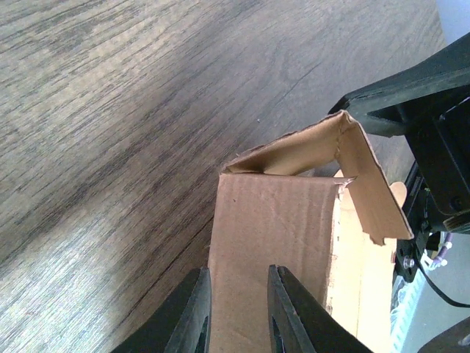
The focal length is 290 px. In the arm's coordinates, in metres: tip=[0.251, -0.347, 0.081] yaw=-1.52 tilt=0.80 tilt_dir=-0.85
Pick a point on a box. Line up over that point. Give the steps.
Box: at (281, 218)
Spot straight below the gripper: (215, 274)
Gap right in the picture ≈ 0.015 m
Gap up in the picture ≈ 0.020 m
Picture right, in the arm's axes = (cos(yaw), sin(yaw)) = (cos(-1.52), sin(-1.52)) = (0.051, -0.999)
Picture up, in the arm's axes = (-sin(yaw), cos(yaw)) = (0.999, 0.051)
Move = gap right · picture right + gap up · picture up = 0.015 · (0.051, -0.999) + 0.020 · (0.999, 0.051) = (0.021, -0.014) m
Target = tip + move = (0.251, -0.347) + (0.021, -0.014) = (0.272, -0.361) m
Distance to move = √(0.021² + (-0.014)²) = 0.025 m
Lined up to begin with (within 0.02 m)? 0.025 ≥ 0.02, so no
